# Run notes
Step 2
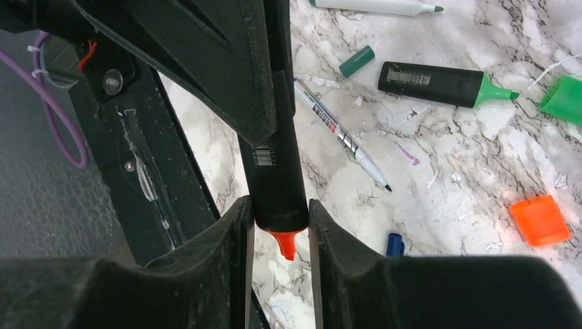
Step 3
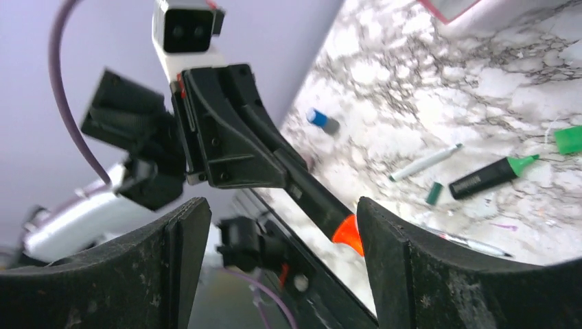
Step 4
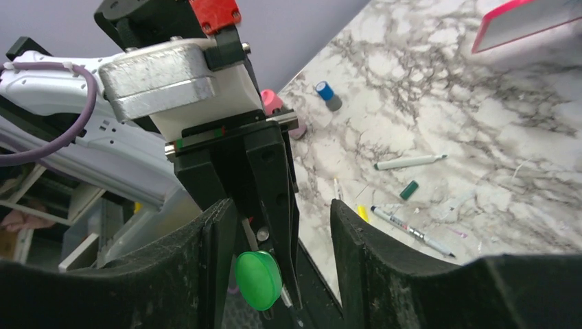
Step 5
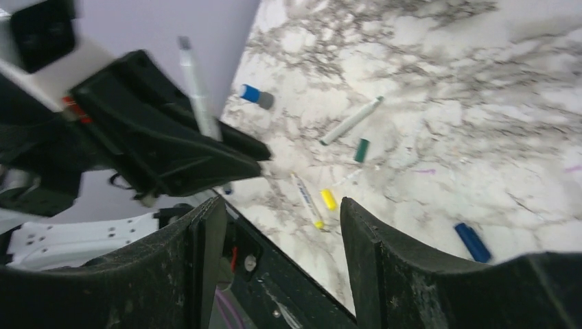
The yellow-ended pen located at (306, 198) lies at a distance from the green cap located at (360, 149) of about 113 mm.
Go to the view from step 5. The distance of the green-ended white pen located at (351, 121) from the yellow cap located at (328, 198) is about 112 mm.
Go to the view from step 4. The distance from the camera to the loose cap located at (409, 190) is 451 mm.
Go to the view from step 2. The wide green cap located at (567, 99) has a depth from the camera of 200 mm.
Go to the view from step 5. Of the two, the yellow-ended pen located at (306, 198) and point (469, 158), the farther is the yellow-ended pen located at (306, 198).
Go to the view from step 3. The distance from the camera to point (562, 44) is 346 mm.
